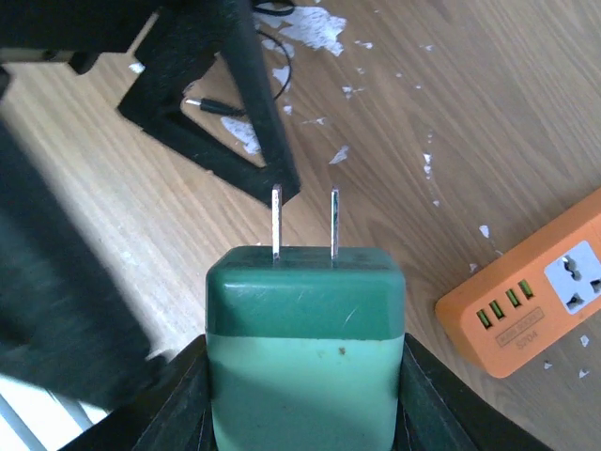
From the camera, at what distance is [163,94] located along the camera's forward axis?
139mm

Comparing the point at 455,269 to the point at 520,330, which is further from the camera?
the point at 455,269

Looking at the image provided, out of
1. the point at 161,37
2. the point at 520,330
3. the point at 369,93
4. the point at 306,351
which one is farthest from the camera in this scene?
the point at 369,93

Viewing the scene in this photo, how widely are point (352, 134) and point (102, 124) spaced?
158mm

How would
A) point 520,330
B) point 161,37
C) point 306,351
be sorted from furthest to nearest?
point 520,330 → point 161,37 → point 306,351

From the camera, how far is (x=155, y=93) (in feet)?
0.458

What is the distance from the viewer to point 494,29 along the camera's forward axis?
9.85 inches

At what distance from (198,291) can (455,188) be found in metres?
0.181

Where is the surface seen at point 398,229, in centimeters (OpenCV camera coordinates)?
(6.3, 0.2, 24.2)

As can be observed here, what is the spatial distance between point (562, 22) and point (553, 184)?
114 millimetres

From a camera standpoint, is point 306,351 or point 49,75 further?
point 49,75

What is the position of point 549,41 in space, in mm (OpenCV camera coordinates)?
(173, -129, 254)

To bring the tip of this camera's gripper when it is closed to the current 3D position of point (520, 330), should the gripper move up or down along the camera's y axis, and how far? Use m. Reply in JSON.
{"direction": "down", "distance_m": 0.028}

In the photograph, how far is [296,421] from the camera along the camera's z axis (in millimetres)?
75

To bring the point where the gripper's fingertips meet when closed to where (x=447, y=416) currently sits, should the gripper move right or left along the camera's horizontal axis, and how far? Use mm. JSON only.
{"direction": "right", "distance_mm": 23}

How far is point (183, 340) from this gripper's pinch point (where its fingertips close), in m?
0.156

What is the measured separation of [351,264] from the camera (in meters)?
0.076

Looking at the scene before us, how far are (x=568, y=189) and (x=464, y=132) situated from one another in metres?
0.085

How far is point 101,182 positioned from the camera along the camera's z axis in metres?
0.226

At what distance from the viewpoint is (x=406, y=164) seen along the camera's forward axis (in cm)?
24.3

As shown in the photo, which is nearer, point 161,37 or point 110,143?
point 161,37

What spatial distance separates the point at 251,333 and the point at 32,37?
98 mm

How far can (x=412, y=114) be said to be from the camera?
24.4cm

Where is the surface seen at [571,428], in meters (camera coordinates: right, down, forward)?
(0.184, 0.138, 0.249)

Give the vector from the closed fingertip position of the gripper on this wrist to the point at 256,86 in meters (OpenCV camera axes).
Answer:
(-0.016, -0.082, 0.033)

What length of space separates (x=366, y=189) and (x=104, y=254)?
17.0cm

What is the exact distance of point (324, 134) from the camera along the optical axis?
0.239 m
